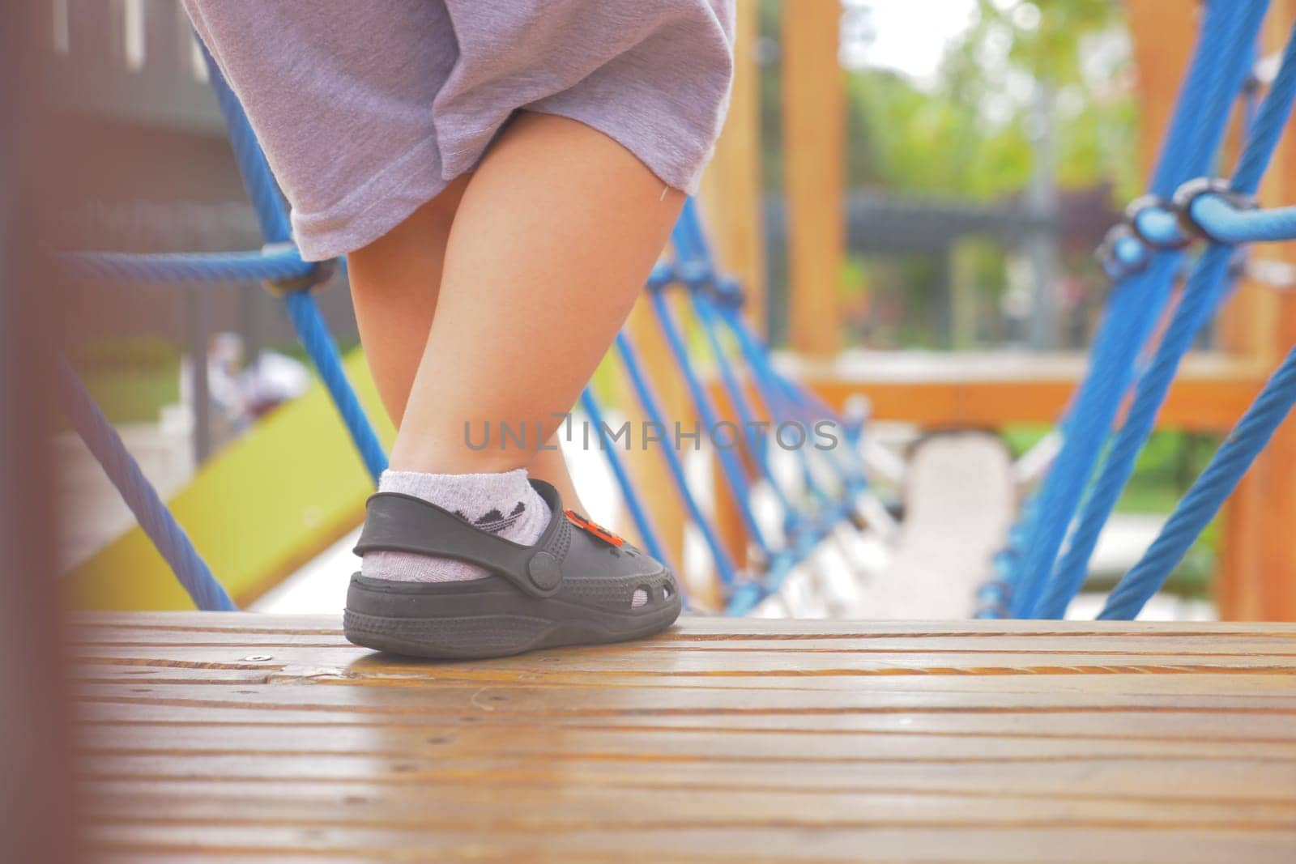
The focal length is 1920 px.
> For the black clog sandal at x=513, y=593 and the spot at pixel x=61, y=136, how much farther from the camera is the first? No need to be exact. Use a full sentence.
The additional distance from the camera to the black clog sandal at x=513, y=593, beyond the spot at pixel x=61, y=136, is 31 cm.
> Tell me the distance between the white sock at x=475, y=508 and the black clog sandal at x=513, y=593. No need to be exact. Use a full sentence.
The black clog sandal at x=513, y=593 lies at a distance from the white sock at x=475, y=508 of about 5 cm.
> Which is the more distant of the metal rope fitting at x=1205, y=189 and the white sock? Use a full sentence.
Of the metal rope fitting at x=1205, y=189 and the white sock, the more remote from the camera is the metal rope fitting.
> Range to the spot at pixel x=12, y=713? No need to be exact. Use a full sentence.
The estimated depth of the spot at pixel x=12, y=713 from the camera is 63 cm.
